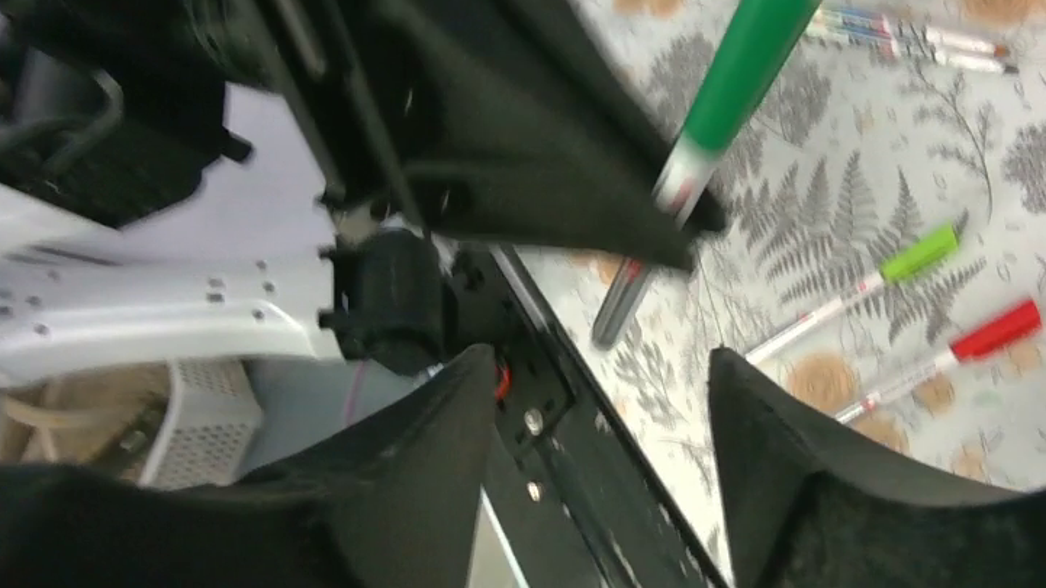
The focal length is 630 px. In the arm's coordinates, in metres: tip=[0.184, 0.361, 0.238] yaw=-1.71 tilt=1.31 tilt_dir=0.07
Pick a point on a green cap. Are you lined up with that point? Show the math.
Green cap: at (935, 247)
Spot straight below the gripper: (894, 444)
Gap right in the image: about 0.037 m
Gap up in the image: about 0.095 m
Image right, in the arm's axes = (cos(yaw), sin(yaw)) = (cos(-1.71), sin(-1.71)) = (-0.139, -0.990)
Image up, in the arm's axes = (-sin(yaw), cos(yaw)) = (0.990, -0.139)
Move = gap right * image right + gap up * image up = 0.037 * (-0.139, -0.990) + 0.095 * (0.990, -0.139) = (0.089, -0.050) m
New position = tip + move = (0.184, 0.361) + (0.089, -0.050) = (0.273, 0.311) m
Length of the move = sqrt(0.089^2 + (-0.050)^2) = 0.102 m
Lined up (within 0.02 m)? 0.102 >= 0.02, so no
